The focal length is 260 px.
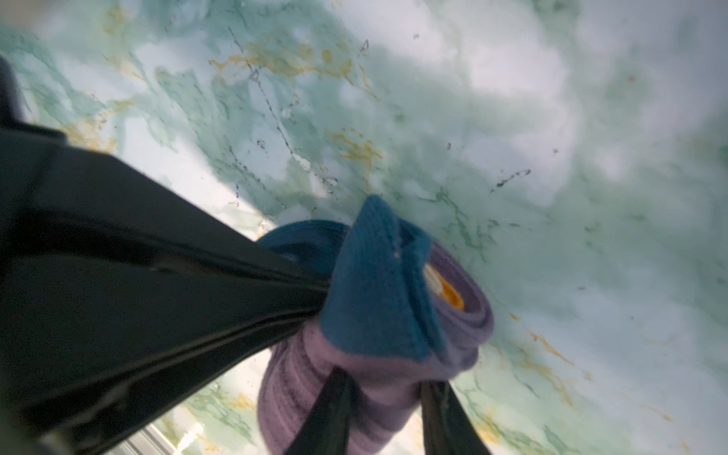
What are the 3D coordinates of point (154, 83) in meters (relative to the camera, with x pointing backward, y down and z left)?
(-0.136, -0.069, 0.123)

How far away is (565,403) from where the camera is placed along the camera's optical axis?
104mm

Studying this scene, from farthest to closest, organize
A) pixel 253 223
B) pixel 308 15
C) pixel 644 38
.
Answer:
pixel 253 223 > pixel 308 15 > pixel 644 38

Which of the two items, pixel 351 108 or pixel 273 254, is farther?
pixel 351 108

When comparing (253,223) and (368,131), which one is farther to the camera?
(253,223)

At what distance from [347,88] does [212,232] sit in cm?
7.4

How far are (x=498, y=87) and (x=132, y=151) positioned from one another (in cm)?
19.9

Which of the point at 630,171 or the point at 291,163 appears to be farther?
the point at 291,163

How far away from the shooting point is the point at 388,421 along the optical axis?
91 millimetres

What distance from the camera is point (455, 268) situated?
10.2cm

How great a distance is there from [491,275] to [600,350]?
0.155 feet

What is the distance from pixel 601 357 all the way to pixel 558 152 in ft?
0.25

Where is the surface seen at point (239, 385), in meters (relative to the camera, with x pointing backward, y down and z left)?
(-0.161, 0.098, 0.092)

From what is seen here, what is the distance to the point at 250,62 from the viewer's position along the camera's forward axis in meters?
0.12

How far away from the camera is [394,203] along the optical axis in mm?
109

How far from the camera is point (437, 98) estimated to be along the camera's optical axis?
0.10 m

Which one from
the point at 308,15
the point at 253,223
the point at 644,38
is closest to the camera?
the point at 644,38

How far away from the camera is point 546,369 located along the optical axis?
0.342 ft

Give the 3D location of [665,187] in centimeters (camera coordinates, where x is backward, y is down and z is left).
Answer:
(-8.3, -1.0, -9.1)

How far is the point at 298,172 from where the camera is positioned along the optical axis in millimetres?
120

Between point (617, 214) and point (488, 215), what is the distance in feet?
0.14

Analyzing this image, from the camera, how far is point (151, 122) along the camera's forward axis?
5.58 inches

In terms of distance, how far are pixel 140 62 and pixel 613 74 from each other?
21.5 centimetres
